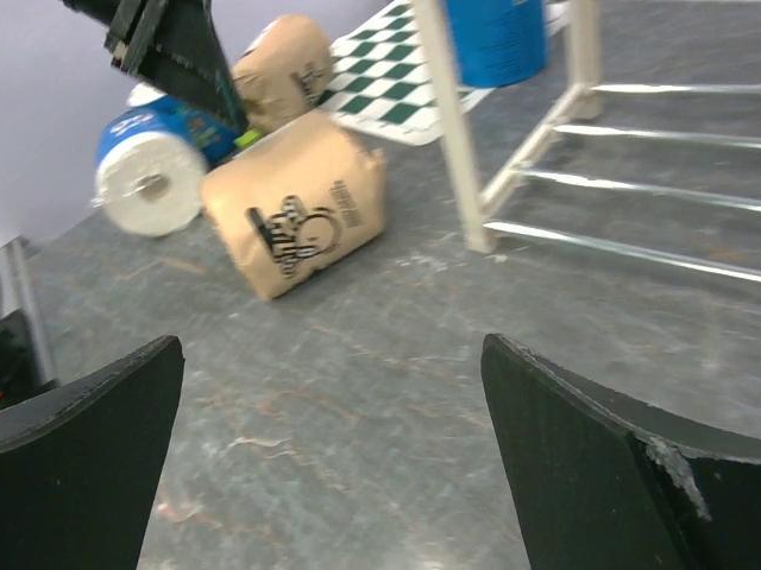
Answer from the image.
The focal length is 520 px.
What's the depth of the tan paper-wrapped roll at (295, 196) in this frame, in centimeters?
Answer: 37 centimeters
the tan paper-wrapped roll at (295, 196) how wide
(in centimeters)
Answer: 14 centimeters
